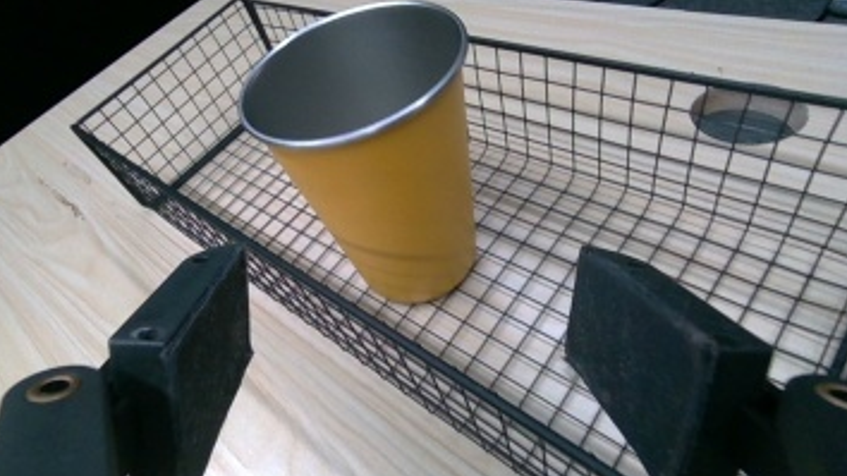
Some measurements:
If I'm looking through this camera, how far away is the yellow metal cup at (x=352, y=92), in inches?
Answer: 9.0in
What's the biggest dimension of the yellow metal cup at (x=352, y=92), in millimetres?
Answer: 112mm
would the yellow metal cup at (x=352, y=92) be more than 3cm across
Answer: yes
